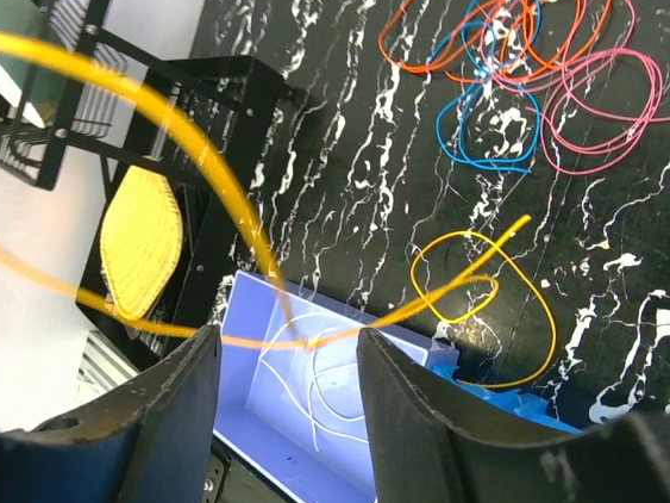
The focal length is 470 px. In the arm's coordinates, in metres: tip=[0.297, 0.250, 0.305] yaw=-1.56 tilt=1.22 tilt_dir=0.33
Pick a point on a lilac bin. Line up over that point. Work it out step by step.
Lilac bin: at (274, 390)
Going straight down, the gripper lands at: (532, 362)
Error right in the picture ≈ -0.271 m
Error up in the picture ≈ -0.020 m
Picture right, in the arm's axes = (cos(yaw), sin(yaw)) = (cos(-1.56), sin(-1.56)) = (0.011, -1.000)
Picture up, in the arm's axes = (-sin(yaw), cos(yaw)) = (1.000, 0.011)
Move = error right · picture right + error up · picture up = -0.271 · (0.011, -1.000) + (-0.020) · (1.000, 0.011) = (-0.023, 0.271) m
New position = tip + move = (0.297, 0.250) + (-0.023, 0.271) = (0.274, 0.521) m
Length of the move = √((-0.023)² + 0.271²) = 0.272 m
Lined up before the move (within 0.02 m)? 0.272 ≥ 0.02, so no
